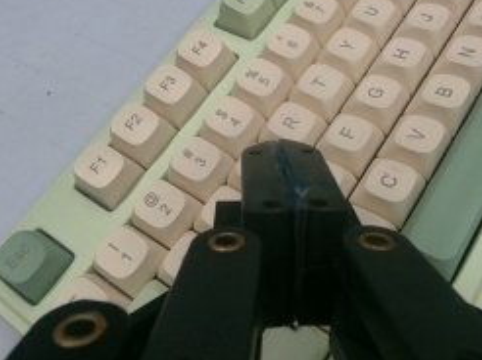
> Pushed sideways the short way to the frame's border, which border does the keyboard at (424, 71) hit, left or right?
(1) left
(2) right
(2)
> If the image is split into two equal columns numbered 0 and 1 from the right, which holds the key at (128, 255), column 0 or column 1?
(1) column 0
(2) column 1
(2)
